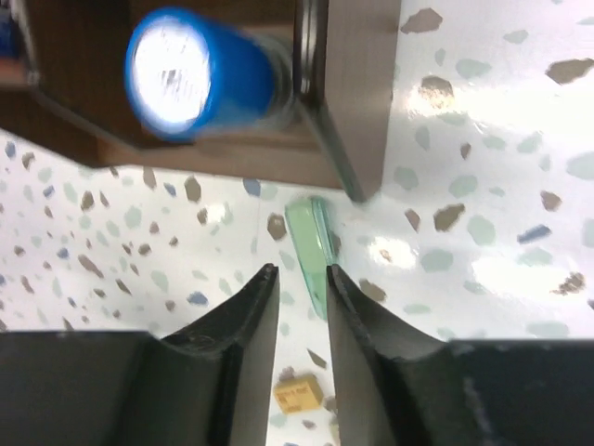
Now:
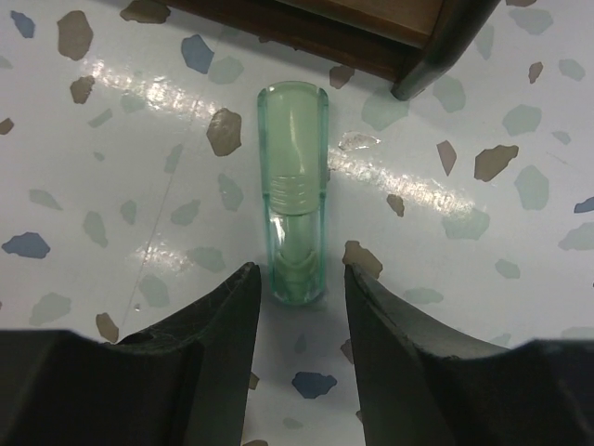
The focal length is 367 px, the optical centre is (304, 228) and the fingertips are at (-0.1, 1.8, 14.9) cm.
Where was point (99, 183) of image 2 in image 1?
[221, 263]
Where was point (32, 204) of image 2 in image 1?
[194, 278]
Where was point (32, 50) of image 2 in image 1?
[176, 201]
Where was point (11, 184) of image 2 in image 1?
[183, 269]
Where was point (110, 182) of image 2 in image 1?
[226, 262]
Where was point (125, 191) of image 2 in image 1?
[234, 266]
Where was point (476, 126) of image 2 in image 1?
[429, 196]
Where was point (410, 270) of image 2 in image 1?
[405, 294]
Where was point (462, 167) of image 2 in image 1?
[425, 224]
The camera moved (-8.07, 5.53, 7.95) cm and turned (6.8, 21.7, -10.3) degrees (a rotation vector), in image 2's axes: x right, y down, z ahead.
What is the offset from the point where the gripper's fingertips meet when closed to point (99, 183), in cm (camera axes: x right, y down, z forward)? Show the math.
Same point in image 1: (221, 263)
Lens distortion: small
Without the rotation = (221, 263) rotated by (-6.8, -21.7, 10.3) degrees = (39, 286)
Parallax in y = 286 − 183 = 103 px
Pixels from centre = 286 − 228 = 58 px
Depth = (focal length × move down − pixels from centre × move ahead) / parallax = (367 × 5.53 − 58 × 7.95) / 103 = (2029.51 − 461.1) / 103 = 1568.41 / 103 = 15.2 cm
Right of the camera = (x − centre x) × depth / focal length = (99 − 304) × 15.2 / 367 = -8.5 cm
Down from the camera = (y − centre y) × depth / focal length = (183 − 228) × 15.2 / 367 = -1.9 cm
Offset = (right, down, depth) − fingertips = (-8.5, -1.9, 15.2) − (-0.1, 1.8, 14.9) = (-8.4, -3.7, 0.3) cm
Between the fingers? no
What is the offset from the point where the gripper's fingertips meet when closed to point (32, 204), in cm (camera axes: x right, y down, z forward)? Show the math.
Same point in image 1: (194, 278)
Lens distortion: small
Without the rotation = (194, 278) rotated by (-6.8, -21.7, 10.3) degrees = (-6, 300)
Parallax in y = 300 − 204 = 96 px
Pixels from centre = 300 − 228 = 72 px
Depth = (focal length × move down − pixels from centre × move ahead) / parallax = (367 × 5.53 − 72 × 7.95) / 96 = (2029.51 − 572.4) / 96 = 1457.11 / 96 = 15.2 cm
Right of the camera ≈ -11.5 cm
Down from the camera ≈ -1.0 cm
Offset = (right, down, depth) − fingertips = (-11.5, -1.0, 15.2) − (-0.1, 1.8, 14.9) = (-11.4, -2.8, 0.3) cm
Between the fingers? no
